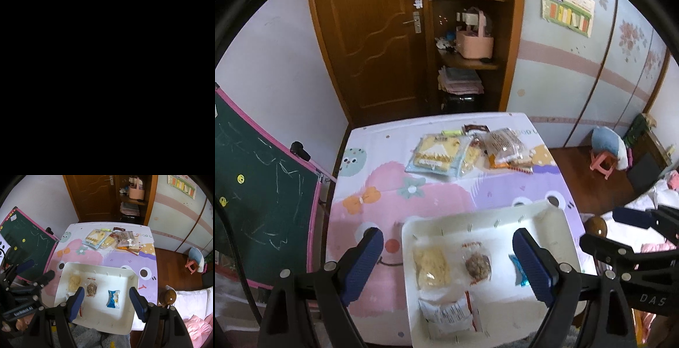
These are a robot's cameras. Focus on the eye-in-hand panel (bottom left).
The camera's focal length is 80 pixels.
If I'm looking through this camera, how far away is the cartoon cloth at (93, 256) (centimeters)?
44.2 centimeters
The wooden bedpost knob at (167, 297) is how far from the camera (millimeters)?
398 millimeters
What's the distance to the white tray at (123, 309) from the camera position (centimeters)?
31.5 centimeters
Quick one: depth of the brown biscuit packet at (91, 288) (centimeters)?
34.7 centimeters
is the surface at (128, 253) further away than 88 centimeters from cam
no
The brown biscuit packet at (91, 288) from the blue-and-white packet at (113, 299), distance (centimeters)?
10.5 centimeters
